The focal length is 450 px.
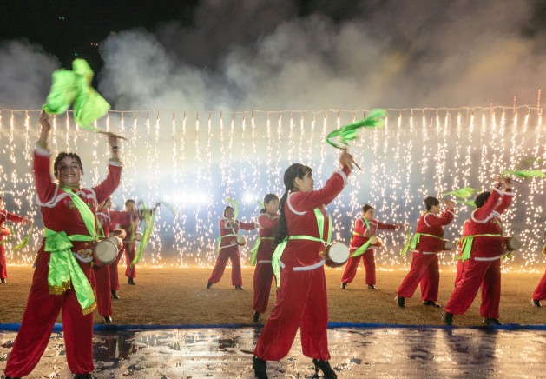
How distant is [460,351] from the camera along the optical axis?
396 centimetres

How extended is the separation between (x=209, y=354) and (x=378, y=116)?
2.42 m

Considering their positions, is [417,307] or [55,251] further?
[417,307]

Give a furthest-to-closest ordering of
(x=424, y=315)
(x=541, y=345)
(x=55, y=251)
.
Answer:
(x=424, y=315) > (x=541, y=345) > (x=55, y=251)

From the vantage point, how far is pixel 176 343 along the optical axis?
4.20 meters

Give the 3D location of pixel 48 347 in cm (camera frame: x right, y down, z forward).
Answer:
(-198, 140, 404)

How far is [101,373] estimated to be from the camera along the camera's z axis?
3276 mm

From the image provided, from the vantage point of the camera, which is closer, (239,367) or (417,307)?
(239,367)

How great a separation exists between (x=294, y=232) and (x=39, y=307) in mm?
1737

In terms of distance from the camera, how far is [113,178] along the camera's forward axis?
332cm

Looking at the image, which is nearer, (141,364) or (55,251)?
(55,251)

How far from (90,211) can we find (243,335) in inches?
84.6

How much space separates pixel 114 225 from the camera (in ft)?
24.3

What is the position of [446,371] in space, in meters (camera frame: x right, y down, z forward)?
(1.34, 1.40, 3.32)

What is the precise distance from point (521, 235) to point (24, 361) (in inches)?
609

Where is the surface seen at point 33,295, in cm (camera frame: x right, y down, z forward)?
(-151, 68, 290)

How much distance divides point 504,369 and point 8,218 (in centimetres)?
892

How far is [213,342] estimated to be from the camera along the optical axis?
425 centimetres

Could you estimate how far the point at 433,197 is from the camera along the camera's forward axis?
712 cm

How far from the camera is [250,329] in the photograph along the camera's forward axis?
4.88 m

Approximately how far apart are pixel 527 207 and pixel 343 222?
20.1 ft

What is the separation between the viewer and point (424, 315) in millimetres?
6052

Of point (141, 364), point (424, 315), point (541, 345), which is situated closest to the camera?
point (141, 364)
